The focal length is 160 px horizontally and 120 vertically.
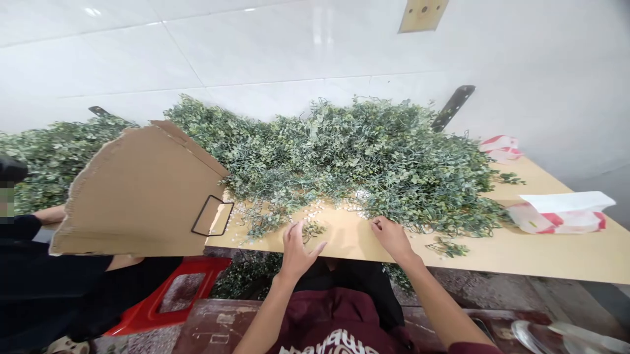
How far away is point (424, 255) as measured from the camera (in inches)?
15.85

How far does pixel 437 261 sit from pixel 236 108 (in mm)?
962

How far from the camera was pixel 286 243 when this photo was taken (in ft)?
1.286

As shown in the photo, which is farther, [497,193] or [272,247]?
[497,193]

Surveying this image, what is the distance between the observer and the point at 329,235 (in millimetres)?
457

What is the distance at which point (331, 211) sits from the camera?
51.4cm

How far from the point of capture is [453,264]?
0.385 metres

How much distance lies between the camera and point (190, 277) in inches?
43.36

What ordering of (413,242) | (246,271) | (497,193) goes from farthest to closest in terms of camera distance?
(246,271)
(497,193)
(413,242)

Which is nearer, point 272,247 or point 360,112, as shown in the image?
point 272,247

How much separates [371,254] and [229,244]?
411 mm

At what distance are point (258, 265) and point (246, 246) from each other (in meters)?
0.817

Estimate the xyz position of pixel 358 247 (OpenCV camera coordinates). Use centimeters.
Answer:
(13.9, 25.5, 42.7)

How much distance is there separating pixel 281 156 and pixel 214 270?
3.436 feet

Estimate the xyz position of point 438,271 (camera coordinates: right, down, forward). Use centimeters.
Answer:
(82.0, 78.8, 97.9)

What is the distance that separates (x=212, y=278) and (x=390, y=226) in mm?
1164

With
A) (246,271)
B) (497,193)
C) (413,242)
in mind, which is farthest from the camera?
(246,271)

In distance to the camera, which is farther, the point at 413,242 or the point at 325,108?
the point at 325,108

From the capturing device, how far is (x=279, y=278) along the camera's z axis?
35.4 cm

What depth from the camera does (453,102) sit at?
0.539 meters

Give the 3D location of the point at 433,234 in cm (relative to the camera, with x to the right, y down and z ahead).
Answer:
(35.4, 21.4, 44.0)

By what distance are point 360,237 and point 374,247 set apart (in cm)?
4.6

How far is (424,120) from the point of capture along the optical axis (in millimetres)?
460
